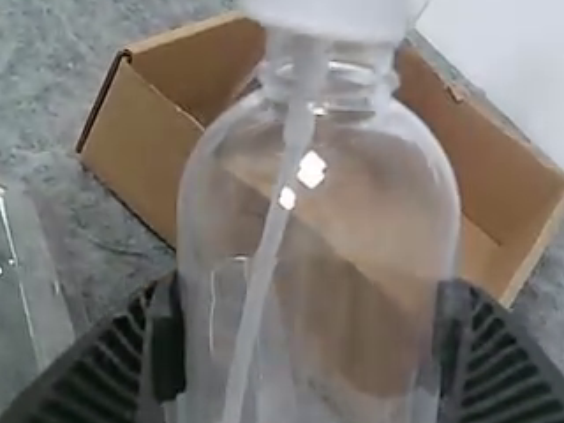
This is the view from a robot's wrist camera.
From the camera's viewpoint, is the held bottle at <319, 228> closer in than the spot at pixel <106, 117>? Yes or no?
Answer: yes
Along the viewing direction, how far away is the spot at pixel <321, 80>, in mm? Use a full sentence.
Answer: Seen from the camera, the spot at pixel <321, 80> lies at a depth of 113 mm.
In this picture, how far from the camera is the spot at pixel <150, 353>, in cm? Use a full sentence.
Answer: The range from the camera to the spot at pixel <150, 353> is 11.8 cm.
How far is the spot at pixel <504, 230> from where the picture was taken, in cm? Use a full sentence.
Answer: The camera sees the spot at pixel <504, 230> at a depth of 37.3 cm.
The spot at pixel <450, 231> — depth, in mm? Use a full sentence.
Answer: The spot at pixel <450, 231> is at a depth of 128 mm.
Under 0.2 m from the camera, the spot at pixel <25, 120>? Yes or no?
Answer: no
